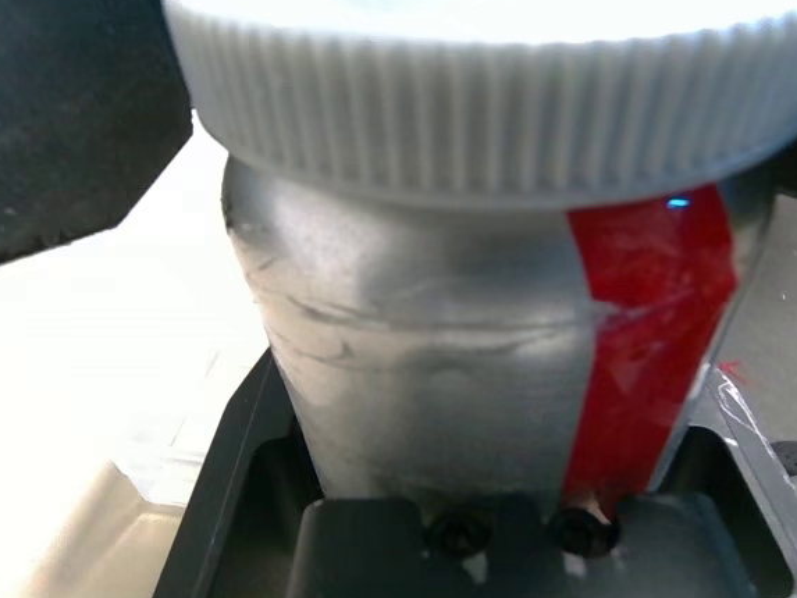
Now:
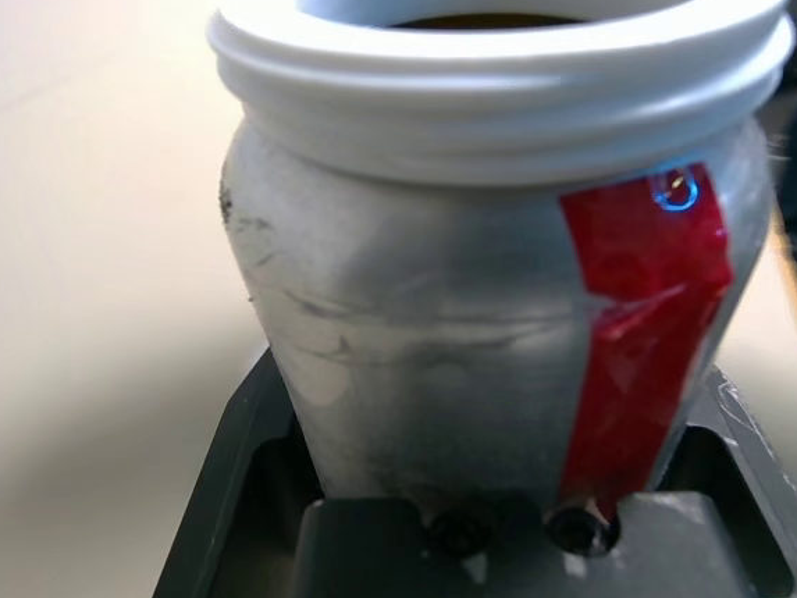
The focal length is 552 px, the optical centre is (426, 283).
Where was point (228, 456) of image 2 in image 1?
on the gripper
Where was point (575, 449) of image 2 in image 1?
on the gripper
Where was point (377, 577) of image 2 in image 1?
on the gripper
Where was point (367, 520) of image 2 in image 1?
on the gripper
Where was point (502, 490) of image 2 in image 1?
on the gripper
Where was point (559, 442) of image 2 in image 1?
on the gripper
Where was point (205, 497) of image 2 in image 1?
on the gripper
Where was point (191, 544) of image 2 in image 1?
on the gripper
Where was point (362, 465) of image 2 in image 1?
on the gripper
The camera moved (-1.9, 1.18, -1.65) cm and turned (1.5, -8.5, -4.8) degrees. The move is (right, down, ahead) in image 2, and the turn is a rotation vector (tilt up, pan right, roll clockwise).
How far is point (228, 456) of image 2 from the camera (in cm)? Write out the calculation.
Match in image 1: it moves with the camera, so can't triangulate
Depth ~ 7.9 cm
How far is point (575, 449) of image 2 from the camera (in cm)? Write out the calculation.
Match in image 1: it moves with the camera, so can't triangulate
Depth ~ 6.7 cm
